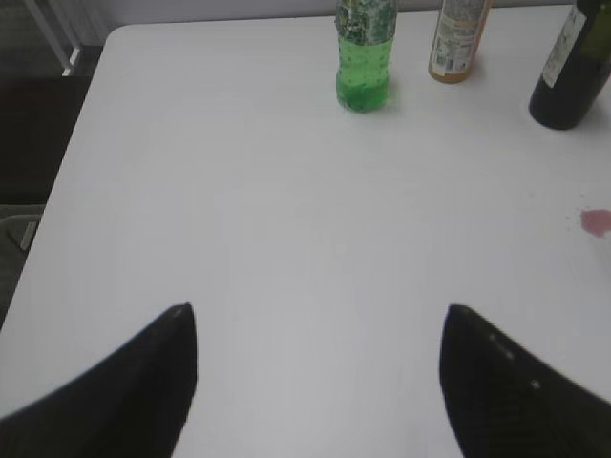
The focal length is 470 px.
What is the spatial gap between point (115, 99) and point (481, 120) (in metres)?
0.457

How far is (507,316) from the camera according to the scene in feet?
1.375

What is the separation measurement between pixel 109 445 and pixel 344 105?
1.765ft

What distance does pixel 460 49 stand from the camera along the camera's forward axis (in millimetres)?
548

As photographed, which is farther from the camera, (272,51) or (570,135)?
(272,51)

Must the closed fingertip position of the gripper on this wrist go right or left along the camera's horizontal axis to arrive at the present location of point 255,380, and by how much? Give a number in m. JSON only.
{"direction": "left", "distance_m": 0.047}

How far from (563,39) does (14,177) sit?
889 millimetres

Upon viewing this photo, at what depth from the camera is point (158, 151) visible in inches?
21.80

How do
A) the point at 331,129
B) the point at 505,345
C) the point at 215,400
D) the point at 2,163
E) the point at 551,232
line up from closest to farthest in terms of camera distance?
the point at 505,345 → the point at 215,400 → the point at 551,232 → the point at 331,129 → the point at 2,163

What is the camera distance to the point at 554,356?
39.7cm

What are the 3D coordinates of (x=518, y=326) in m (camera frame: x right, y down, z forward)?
(0.184, 0.097, 0.413)

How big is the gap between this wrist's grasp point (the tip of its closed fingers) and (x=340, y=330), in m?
0.308

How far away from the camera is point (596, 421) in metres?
0.070

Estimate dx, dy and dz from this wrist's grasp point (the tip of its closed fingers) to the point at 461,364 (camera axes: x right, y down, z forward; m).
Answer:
(0.032, 0.001, -0.015)

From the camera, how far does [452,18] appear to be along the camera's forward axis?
0.522 m

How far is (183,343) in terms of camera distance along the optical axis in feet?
0.356

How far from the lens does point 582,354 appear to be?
39.7 centimetres

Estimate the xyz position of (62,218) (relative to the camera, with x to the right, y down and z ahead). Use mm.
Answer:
(-262, 2, 505)

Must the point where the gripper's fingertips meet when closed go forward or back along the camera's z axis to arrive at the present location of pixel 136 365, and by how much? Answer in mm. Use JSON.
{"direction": "back", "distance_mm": 33}

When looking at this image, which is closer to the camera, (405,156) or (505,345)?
(505,345)

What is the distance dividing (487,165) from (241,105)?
0.303 m

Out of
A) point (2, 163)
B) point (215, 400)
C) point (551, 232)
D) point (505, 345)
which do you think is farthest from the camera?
point (2, 163)

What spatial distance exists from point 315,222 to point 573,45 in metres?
0.310

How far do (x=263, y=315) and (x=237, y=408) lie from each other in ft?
0.269

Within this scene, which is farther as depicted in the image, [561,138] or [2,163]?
[2,163]

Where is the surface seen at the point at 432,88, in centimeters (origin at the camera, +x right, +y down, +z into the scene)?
(15.6, -16.0, 59.1)

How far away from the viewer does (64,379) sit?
40.7cm
